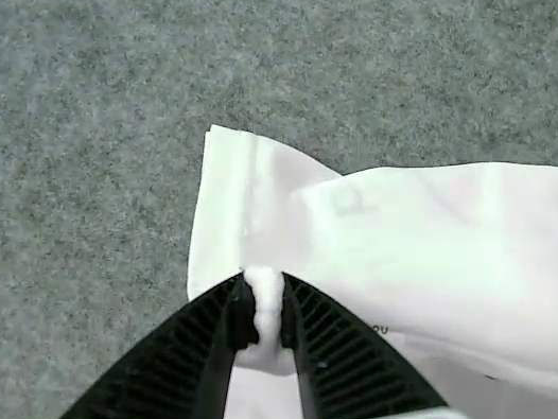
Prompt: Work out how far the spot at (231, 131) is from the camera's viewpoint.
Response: 8.3 inches

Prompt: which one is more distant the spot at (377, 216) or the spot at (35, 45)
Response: the spot at (35, 45)

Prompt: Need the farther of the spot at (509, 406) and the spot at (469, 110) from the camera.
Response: the spot at (469, 110)

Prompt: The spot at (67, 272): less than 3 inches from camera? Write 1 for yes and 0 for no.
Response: 0

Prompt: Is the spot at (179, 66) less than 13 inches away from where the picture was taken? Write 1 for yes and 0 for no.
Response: 1

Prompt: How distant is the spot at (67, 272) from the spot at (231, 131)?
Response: 3.9 inches

